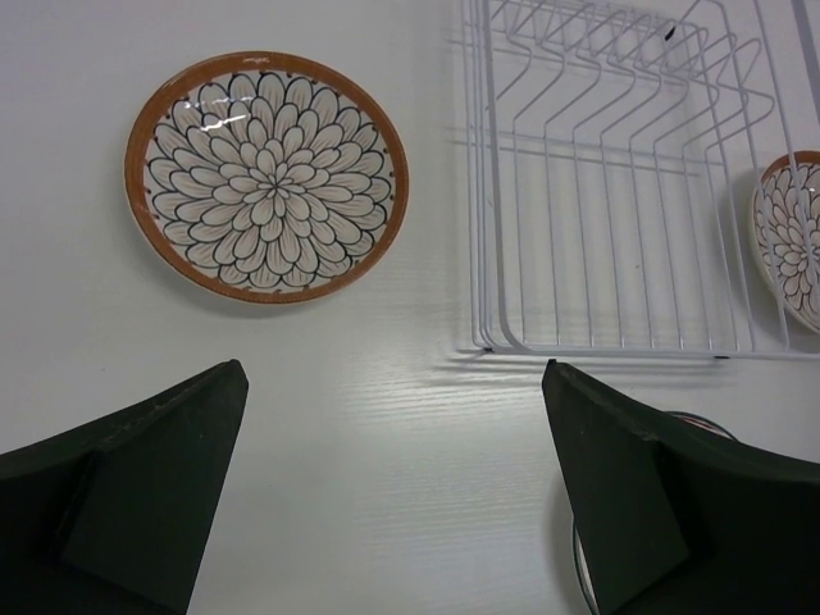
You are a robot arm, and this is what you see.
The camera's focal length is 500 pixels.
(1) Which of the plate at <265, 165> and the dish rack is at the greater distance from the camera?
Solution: Measured from the camera, the farther of the plate at <265, 165> and the dish rack is the dish rack.
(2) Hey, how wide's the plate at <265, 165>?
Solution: The breadth of the plate at <265, 165> is about 20.2cm.
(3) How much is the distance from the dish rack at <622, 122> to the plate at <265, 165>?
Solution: The actual distance between the dish rack at <622, 122> and the plate at <265, 165> is close to 35.5cm.
